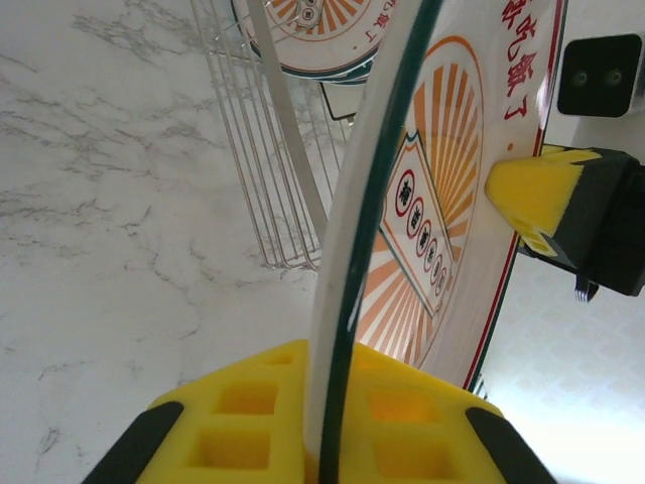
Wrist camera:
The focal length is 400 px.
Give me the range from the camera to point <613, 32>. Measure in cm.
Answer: Depth: 58.1 centimeters.
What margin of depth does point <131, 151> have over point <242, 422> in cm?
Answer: My estimate is 23.2 centimeters.
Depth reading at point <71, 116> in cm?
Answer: Maybe 26.3 centimeters.
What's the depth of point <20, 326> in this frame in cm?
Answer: It's about 22.1 centimeters away.
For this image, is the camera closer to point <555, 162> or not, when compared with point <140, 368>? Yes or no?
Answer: Yes
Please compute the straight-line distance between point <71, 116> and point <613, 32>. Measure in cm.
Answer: Straight line: 71.7 centimeters.
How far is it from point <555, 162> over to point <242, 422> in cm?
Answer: My estimate is 18.1 centimeters.
